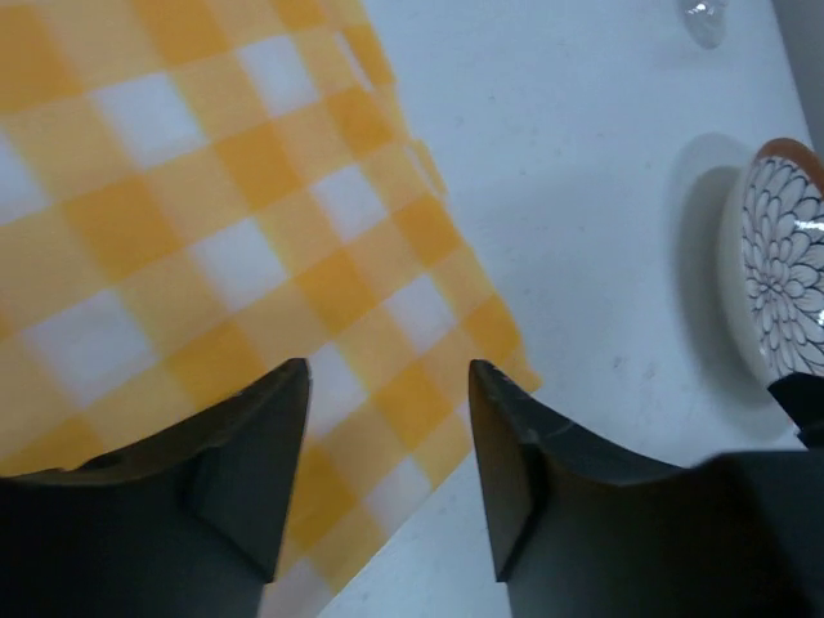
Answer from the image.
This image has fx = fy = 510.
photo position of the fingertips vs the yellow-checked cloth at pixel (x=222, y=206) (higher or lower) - lower
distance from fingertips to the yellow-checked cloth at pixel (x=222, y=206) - 8.4 cm
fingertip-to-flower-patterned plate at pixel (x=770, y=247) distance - 38.8 cm
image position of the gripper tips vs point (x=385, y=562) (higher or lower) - higher
